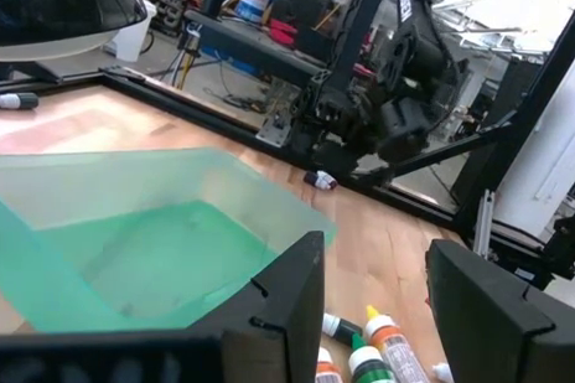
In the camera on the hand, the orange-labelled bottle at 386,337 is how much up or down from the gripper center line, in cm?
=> Moving 18.1 cm down aligns it.
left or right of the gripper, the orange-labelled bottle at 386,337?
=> The answer is right.
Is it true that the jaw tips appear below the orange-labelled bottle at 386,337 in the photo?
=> No.
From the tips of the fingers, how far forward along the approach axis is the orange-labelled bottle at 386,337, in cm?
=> Around 17.2 cm to go.
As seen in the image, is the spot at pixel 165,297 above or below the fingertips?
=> In the image, the spot at pixel 165,297 is below the fingertips.
